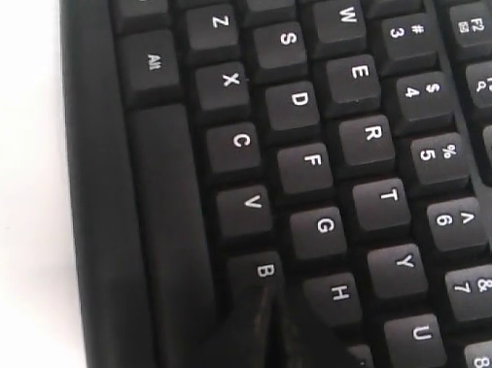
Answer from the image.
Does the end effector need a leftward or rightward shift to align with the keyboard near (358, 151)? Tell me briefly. Right!
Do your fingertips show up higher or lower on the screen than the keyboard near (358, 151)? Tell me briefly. In the image, the fingertips appear lower than the keyboard near (358, 151).
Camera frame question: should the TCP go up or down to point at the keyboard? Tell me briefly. Up, toward the keyboard.
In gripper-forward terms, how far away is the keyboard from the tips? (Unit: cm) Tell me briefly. About 3 centimetres along the axis.
